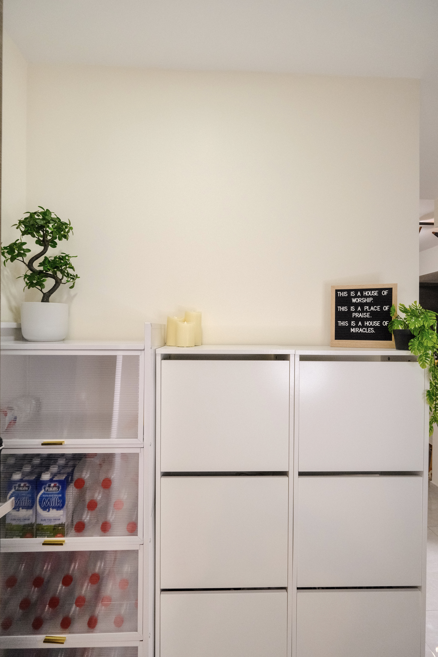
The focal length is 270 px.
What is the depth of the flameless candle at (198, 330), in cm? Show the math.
Edge pixels: (194, 311), (195, 345)
Real span: about 14.8 cm
Span in the image = sqrt((195 - 194)^2 + (345 - 311)^2) = 34 px
Depth = focal length * real span / span in the image = 270 * 14.8 / 34 = 117.5 cm
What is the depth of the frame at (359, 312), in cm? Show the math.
Edge pixels: (331, 305), (396, 305)
Real span: about 27.0 cm
Span in the image = 396 - 331 = 65 px
Depth = focal length * real span / span in the image = 270 * 27.0 / 65 = 112.2 cm
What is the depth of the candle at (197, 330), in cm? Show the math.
Edge pixels: (194, 311), (194, 345)
Real span: about 14.8 cm
Span in the image = 345 - 311 = 34 px
Depth = focal length * real span / span in the image = 270 * 14.8 / 34 = 117.5 cm
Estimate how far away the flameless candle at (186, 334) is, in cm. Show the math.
Edge pixels: (185, 321), (185, 346)
Real span: about 10.1 cm
Span in the image = 346 - 321 = 25 px
Depth = focal length * real span / span in the image = 270 * 10.1 / 25 = 109.1 cm
